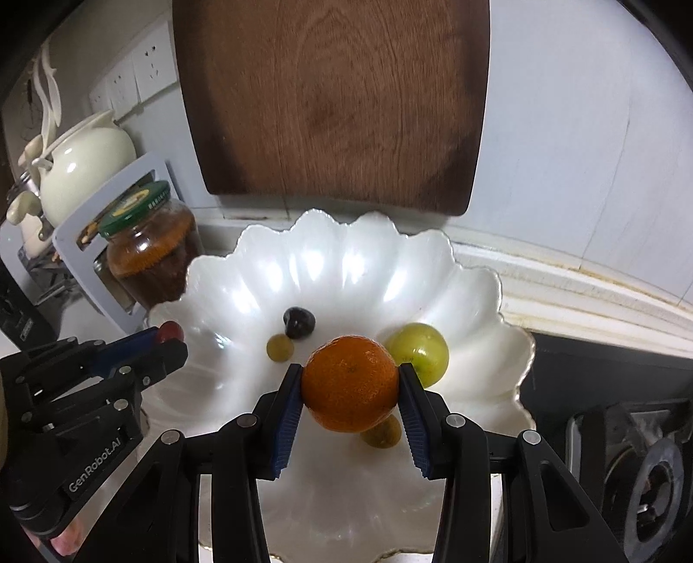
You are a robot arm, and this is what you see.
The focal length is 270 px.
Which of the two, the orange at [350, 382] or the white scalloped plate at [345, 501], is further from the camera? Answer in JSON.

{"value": "white scalloped plate"}

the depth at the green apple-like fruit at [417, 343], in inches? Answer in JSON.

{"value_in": 7}

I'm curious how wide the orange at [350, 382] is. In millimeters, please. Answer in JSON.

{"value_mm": 40}

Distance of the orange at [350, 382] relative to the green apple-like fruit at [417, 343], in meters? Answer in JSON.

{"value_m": 0.08}

